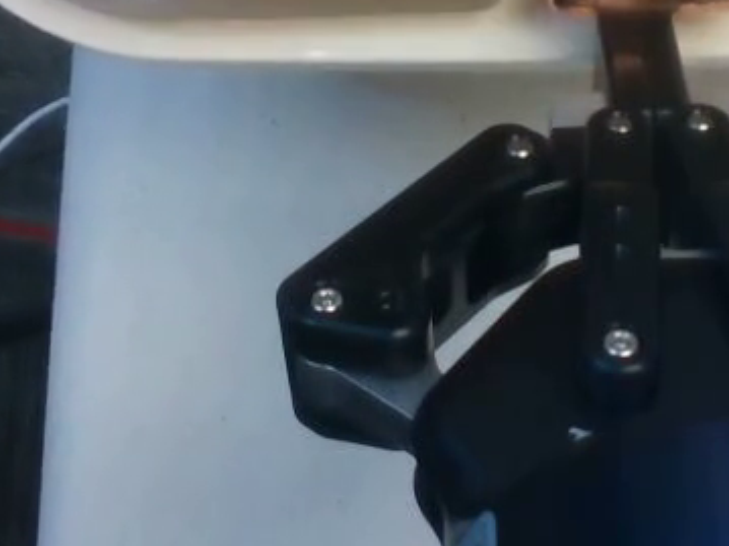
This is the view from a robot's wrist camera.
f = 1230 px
Roughly how much farther back than pixel (82, 291) is pixel (29, 88)?
a: 83 cm b: 50 cm
a
Straight-line distance, pixel (177, 92) to pixel (334, 96)?
a: 11 cm b: 5 cm
b
Distance, pixel (208, 516) to pixel (364, 384)?
a: 14 cm b: 6 cm c: 29 cm
c
